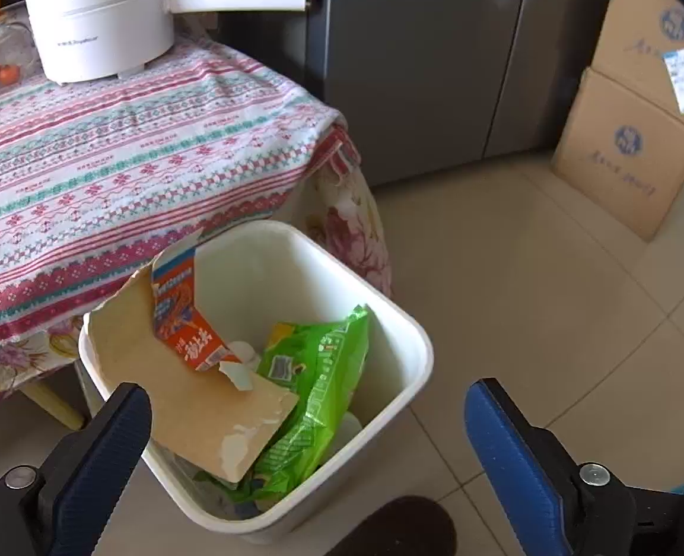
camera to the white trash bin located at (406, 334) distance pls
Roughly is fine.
13 in.
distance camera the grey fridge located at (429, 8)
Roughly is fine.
22 in.
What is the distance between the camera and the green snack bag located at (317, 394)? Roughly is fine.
12 in.
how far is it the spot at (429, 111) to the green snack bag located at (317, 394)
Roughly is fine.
24 in.
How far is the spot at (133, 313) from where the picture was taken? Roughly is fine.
11 in.
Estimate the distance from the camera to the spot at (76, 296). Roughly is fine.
11 in.
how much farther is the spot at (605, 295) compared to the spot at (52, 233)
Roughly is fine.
19 in.
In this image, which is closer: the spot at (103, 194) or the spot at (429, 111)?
The spot at (103, 194).
